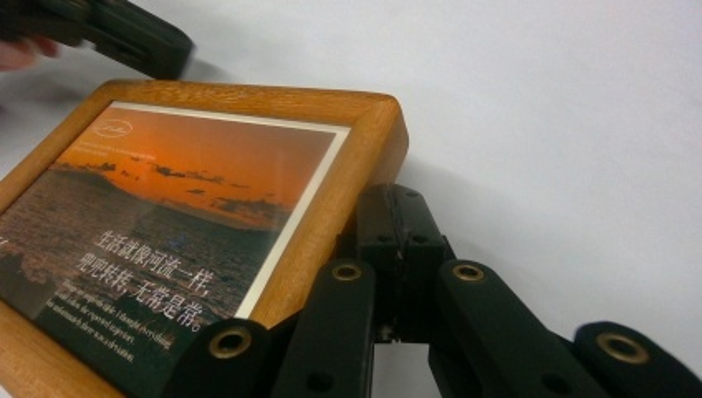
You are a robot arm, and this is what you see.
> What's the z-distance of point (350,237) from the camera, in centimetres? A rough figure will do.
9 centimetres
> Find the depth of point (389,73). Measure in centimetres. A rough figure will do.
20 centimetres
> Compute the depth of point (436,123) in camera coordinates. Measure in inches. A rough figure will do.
7 inches
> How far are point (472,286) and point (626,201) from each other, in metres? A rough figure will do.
0.13 metres
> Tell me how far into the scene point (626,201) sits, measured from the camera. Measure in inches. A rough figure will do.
6 inches
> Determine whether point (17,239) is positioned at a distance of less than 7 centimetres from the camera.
No
